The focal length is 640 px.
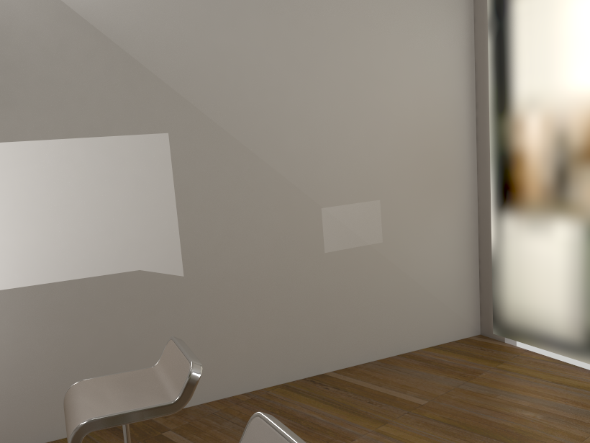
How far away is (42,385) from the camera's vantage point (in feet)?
11.4

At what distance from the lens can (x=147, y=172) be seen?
3643mm

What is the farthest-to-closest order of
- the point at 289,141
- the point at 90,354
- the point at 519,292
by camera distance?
the point at 519,292
the point at 289,141
the point at 90,354

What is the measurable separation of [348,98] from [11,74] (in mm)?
2024

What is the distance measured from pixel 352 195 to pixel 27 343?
7.17 feet

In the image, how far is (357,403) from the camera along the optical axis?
3.76m

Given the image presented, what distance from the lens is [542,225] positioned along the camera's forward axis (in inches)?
167

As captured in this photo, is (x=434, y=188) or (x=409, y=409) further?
(x=434, y=188)

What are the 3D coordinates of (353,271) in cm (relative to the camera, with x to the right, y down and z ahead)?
(40, 34, 434)

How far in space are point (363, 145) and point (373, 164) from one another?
0.51 ft

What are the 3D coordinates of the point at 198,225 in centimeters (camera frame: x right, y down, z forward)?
(-57, 3, 381)

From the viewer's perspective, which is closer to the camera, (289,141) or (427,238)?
(289,141)

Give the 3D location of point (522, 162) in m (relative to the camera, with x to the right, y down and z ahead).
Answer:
(1.55, -0.40, 4.34)

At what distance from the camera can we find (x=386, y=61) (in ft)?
14.2

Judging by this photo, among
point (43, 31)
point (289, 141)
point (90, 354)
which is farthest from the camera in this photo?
point (289, 141)

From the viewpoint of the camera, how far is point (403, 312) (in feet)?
14.9

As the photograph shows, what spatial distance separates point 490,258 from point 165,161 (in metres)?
2.52

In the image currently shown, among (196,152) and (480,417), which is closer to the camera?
(480,417)

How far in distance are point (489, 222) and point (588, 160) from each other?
976 millimetres

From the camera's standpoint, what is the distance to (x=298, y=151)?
4.07 m

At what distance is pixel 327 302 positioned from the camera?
426 cm

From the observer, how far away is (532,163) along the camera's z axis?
427cm

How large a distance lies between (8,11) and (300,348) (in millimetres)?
2582
